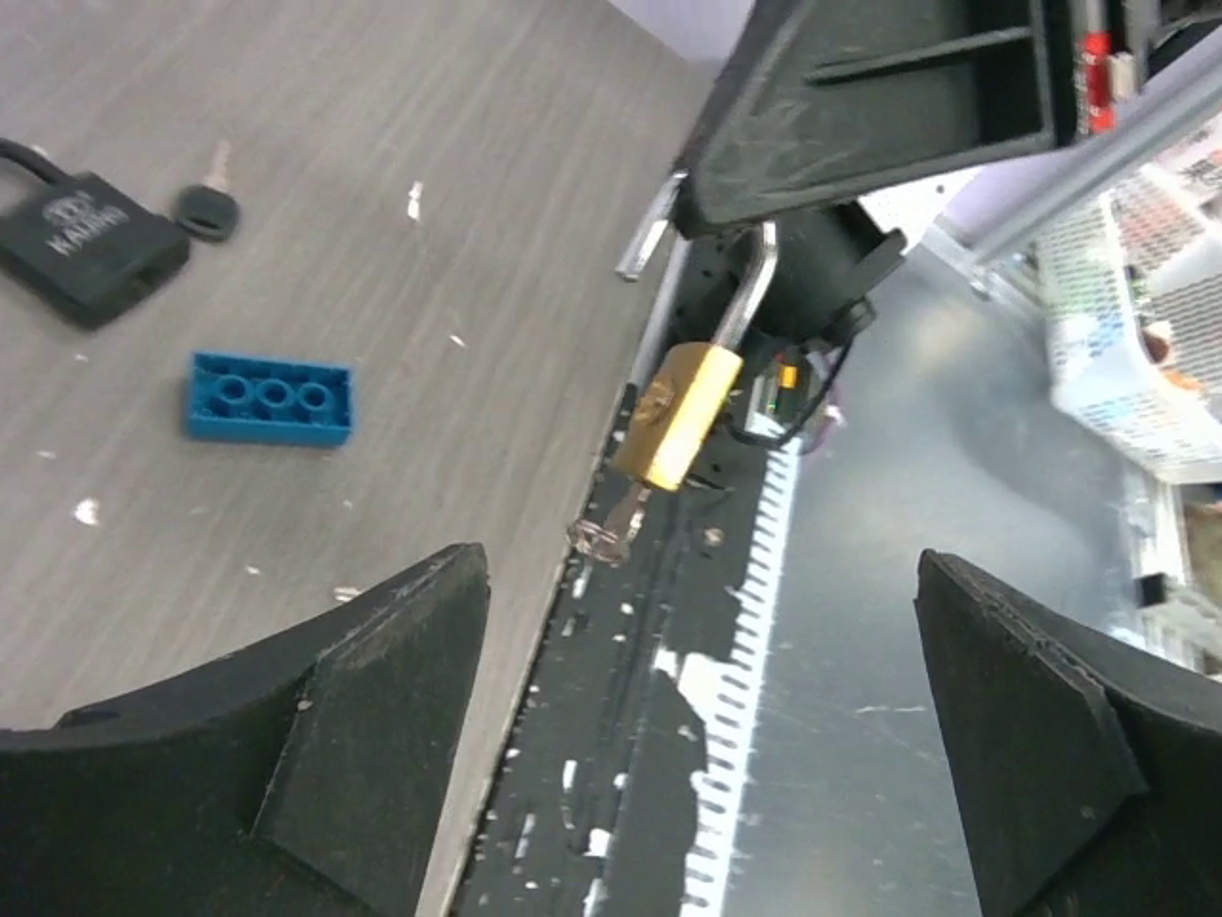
Planning a pinch grasp: is the blue toy brick at pixel [277, 402] narrower than the 1.7 cm finger gap? (yes/no)
Answer: No.
